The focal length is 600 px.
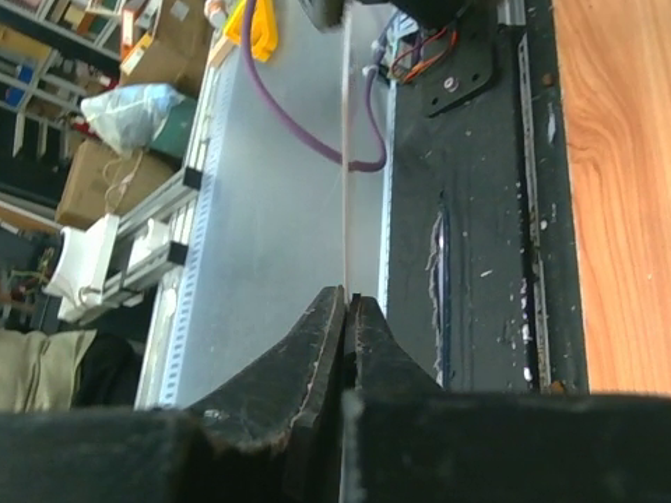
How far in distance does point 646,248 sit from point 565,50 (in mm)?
152

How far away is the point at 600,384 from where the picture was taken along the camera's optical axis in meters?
0.293

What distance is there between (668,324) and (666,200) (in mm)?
64

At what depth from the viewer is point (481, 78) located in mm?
419

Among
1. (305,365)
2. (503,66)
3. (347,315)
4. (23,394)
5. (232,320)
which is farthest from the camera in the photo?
(23,394)

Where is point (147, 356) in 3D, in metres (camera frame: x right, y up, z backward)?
(-0.242, -0.136, -0.798)

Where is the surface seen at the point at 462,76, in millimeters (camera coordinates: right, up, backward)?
(95, 131, -438)

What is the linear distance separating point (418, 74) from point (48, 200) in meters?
4.338

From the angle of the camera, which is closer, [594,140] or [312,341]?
[312,341]

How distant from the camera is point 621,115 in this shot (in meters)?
0.327

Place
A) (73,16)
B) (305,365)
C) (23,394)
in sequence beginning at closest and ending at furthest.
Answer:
(305,365) → (23,394) → (73,16)

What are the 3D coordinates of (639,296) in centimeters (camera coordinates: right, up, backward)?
(15.1, -2.3, -28.8)

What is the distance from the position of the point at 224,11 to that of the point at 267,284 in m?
0.548

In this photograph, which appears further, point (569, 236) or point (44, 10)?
point (44, 10)

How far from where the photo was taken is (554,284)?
336 millimetres

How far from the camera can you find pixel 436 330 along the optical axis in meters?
0.388

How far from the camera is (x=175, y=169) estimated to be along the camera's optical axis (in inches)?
134.44

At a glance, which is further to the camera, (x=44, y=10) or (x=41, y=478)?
(x=44, y=10)

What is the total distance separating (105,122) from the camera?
319.0 centimetres

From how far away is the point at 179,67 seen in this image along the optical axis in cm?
322.8

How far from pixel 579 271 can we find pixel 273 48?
561mm

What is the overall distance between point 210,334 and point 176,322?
3.88 inches

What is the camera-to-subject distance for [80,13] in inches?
176.44
